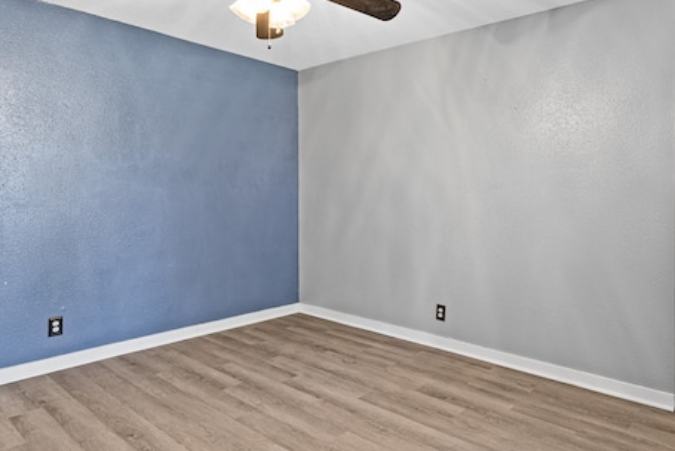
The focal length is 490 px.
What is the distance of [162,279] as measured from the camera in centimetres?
394

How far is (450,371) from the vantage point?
126 inches

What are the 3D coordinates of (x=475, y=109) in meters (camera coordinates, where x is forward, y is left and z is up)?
(3.36, -0.98, 0.83)

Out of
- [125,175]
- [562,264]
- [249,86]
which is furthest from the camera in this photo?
[249,86]

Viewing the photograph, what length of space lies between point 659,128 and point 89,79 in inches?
142

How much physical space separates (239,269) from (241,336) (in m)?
0.59

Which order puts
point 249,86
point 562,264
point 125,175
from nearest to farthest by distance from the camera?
point 562,264
point 125,175
point 249,86

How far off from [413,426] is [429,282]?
1.41 meters

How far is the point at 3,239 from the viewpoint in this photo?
3217 mm

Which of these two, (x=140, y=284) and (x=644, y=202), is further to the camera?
(x=140, y=284)

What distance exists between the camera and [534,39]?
301 cm

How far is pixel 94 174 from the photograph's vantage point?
3.55 m

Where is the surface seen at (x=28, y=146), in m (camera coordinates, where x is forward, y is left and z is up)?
(3.27, 1.90, 0.50)

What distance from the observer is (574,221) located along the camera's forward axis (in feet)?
9.52

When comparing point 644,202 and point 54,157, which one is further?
point 54,157

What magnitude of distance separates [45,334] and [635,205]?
3714 mm

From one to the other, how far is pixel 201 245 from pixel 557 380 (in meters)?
2.83

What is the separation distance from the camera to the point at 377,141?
408 cm

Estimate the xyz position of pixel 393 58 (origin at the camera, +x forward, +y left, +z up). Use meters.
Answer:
(3.89, -0.46, 1.36)

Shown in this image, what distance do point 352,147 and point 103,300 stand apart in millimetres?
2208

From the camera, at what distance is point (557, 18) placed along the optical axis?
114 inches

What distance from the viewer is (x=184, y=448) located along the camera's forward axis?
95.2 inches

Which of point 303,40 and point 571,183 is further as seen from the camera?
point 303,40
